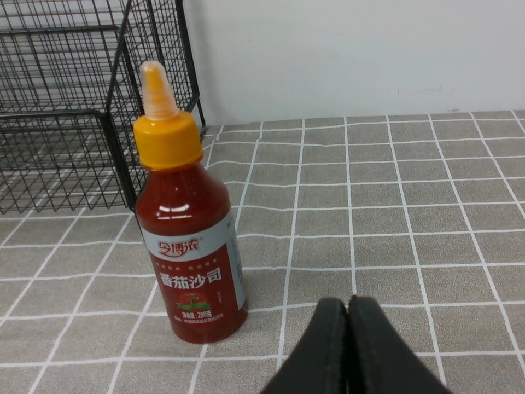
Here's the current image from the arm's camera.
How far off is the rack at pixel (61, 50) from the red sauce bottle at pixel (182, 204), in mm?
It's about 382 mm.

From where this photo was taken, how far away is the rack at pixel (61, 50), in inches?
That's 21.4 in.

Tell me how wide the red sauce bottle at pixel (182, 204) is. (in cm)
The red sauce bottle at pixel (182, 204): about 5.1 cm.

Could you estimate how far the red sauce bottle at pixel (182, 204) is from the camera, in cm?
I'd say 27.3 cm.

